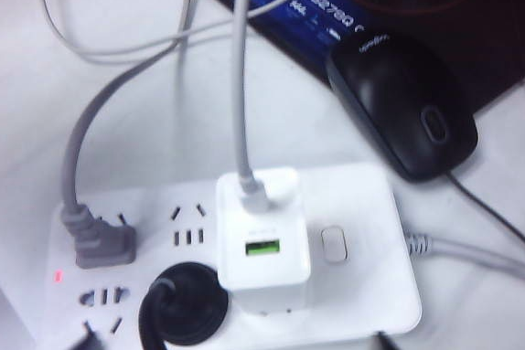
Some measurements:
Prompt: After rotating this photo by 180 degrees, is the grey ribbed plug seen at (97, 238) to the left or right of the black round plug seen at (184, 311)?
[A] right
[B] left
Response: [A] right

Prompt: A scan reads the image's pixels row by row starting from the top. Which does it reach first, the charger seen at (262, 251) or the black round plug seen at (184, 311)?
[A] the black round plug
[B] the charger
Response: [B] the charger

Prompt: Which edge should a side-to-side scan start from, right or left, if the grey ribbed plug seen at (97, 238) is meant to come after the black mouse seen at (404, 110)?
[A] left
[B] right
Response: [B] right

Prompt: In an upside-down mirrored copy of this picture, flipped only top to bottom, which half holds the socket seen at (362, 224): left or right?
[A] left
[B] right
Response: [B] right

Prompt: Does the charger seen at (262, 251) fail to be farther from the lens than the socket seen at (362, 224)?
[A] no
[B] yes
Response: [B] yes

Prompt: If a flashlight at the black mouse seen at (404, 110) were aimed straight at the charger seen at (262, 251), which way across the photo would its beam point, right or left?
[A] right
[B] left
Response: [B] left

